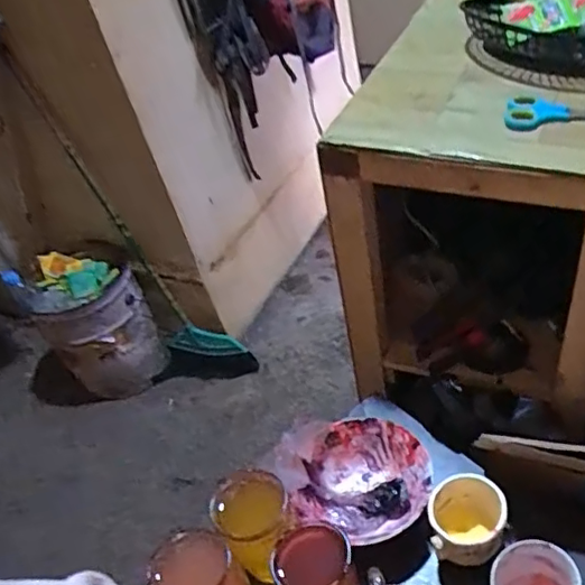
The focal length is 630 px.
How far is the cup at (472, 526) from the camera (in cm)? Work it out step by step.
Edges: (467, 473), (467, 567)
Actual size ≈ 9.9 cm
Apparent size = 567 - 473 = 94 px
Distance = focal length × actual size / apparent size = 630 × 9.9 / 94 = 66.4 cm
